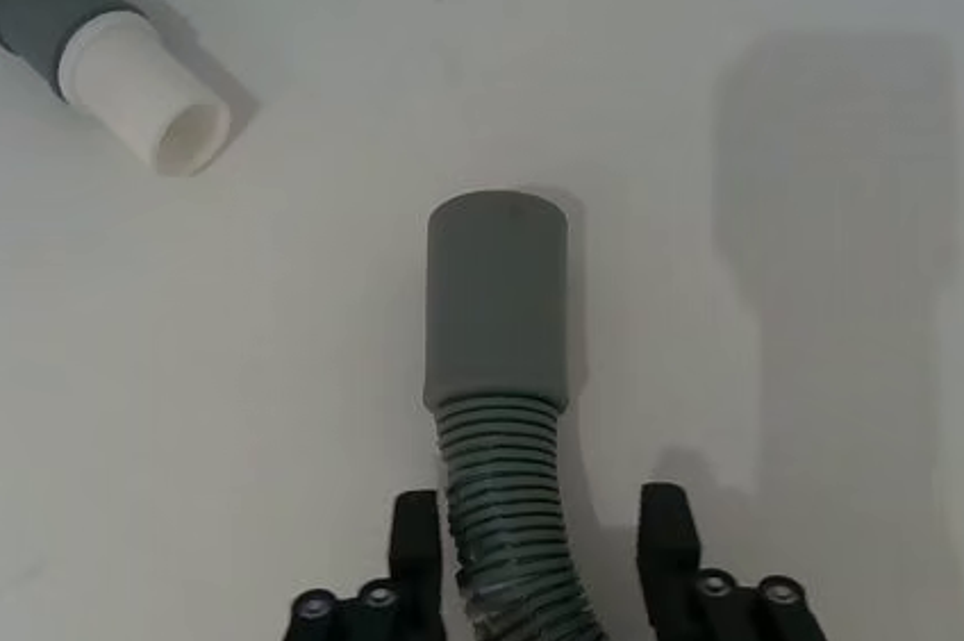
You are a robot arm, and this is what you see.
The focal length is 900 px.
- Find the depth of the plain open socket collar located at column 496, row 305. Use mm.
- 174 millimeters.
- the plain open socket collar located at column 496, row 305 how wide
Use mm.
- 28 millimeters.
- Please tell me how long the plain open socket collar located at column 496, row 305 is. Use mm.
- 42 millimeters.
